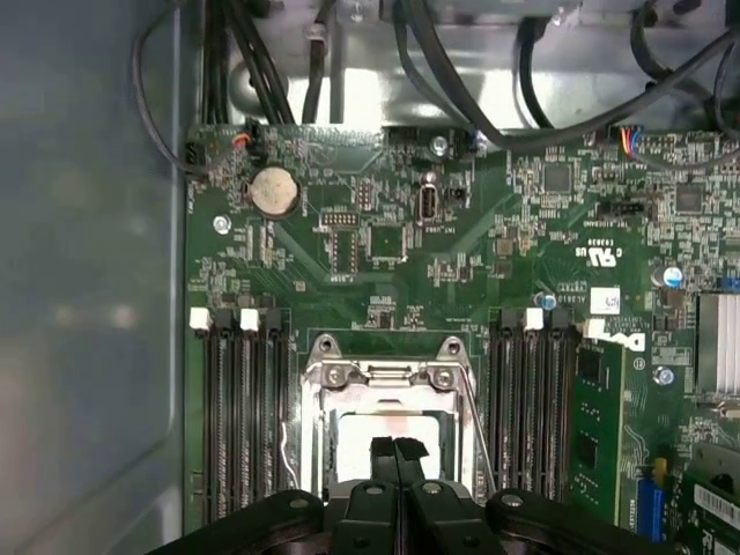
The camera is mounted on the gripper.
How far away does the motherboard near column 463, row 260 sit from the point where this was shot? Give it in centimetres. 20.1 centimetres
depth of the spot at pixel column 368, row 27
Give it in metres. 0.213 metres
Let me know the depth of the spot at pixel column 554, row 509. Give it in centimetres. 10.4 centimetres
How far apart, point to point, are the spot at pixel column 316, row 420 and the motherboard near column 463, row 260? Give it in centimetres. 9.5 centimetres
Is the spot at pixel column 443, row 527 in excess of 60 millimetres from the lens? yes
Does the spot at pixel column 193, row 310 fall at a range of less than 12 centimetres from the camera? no
